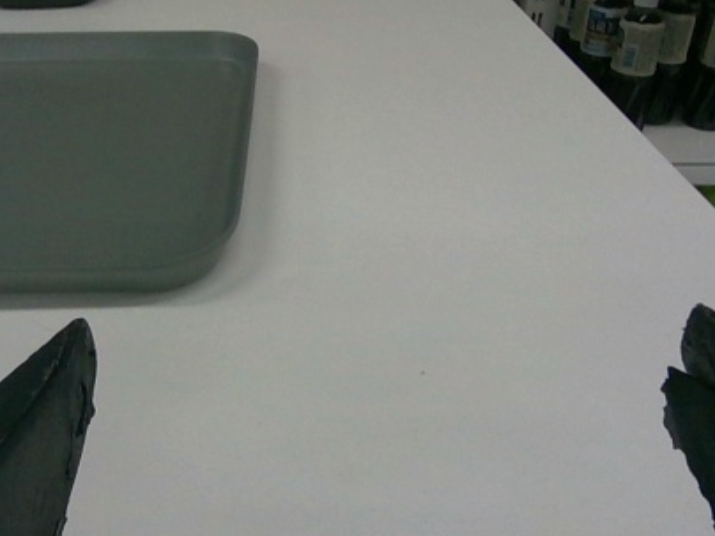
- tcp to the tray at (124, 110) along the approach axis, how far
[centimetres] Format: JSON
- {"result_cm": 30.1}
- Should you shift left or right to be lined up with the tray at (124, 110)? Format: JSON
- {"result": "left"}
